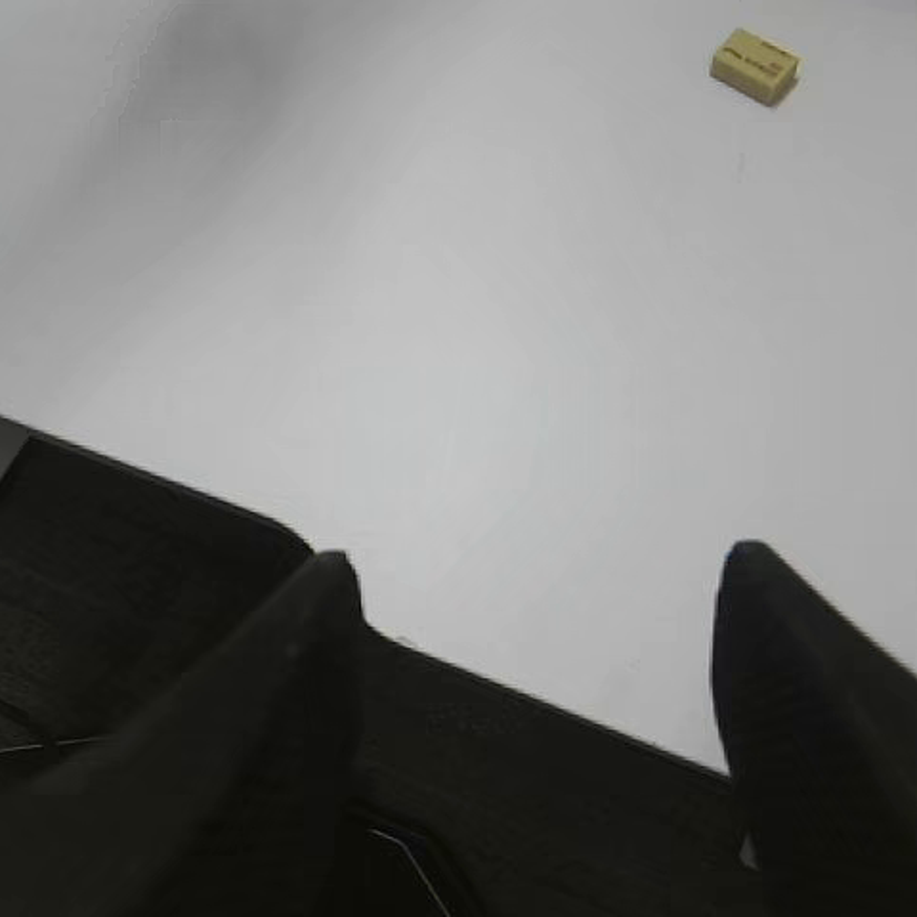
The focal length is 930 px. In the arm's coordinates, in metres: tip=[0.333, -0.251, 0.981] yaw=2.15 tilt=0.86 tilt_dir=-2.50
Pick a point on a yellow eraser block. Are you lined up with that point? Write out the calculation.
Yellow eraser block: at (749, 65)
Where the gripper would land if lowered straight down: (588, 822)
Gap right in the image ≈ 0.081 m
Gap up in the image ≈ 0.273 m
Image right, in the arm's axes = (cos(yaw), sin(yaw)) = (cos(2.15), sin(2.15)) = (-0.547, 0.837)
Image up, in the arm's axes = (-sin(yaw), cos(yaw)) = (-0.837, -0.547)
Move = gap right · image right + gap up · image up = 0.081 · (-0.547, 0.837) + 0.273 · (-0.837, -0.547) = (-0.273, -0.082) m
New position = tip + move = (0.333, -0.251) + (-0.273, -0.082) = (0.060, -0.333) m
Distance to move = √((-0.273)² + (-0.082)²) = 0.285 m
Lined up (within 0.02 m)? 0.285 ≥ 0.02, so no
